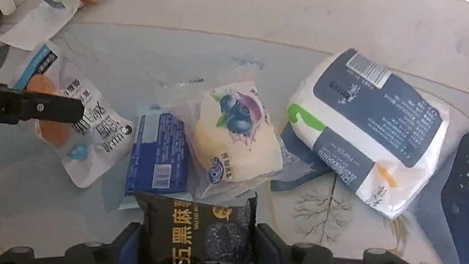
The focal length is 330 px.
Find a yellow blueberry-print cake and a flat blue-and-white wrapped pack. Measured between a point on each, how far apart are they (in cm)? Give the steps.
Yellow blueberry-print cake: at (237, 134), depth: about 21.6 cm
Flat blue-and-white wrapped pack: at (159, 151), depth: about 23.5 cm
Difference in the image plane: about 5.5 cm
Depth difference = 23.5 - 21.6 = 1.9 cm
Total distance = sqrt(difference in the image plane^2 + depth difference^2) = sqrt(5.5^2 + 1.9^2) = 5.8 cm
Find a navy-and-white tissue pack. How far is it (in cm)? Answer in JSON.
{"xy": [368, 125], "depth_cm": 21.0}
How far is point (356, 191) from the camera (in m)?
0.217
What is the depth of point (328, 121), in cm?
22.8
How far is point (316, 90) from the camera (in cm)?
23.0
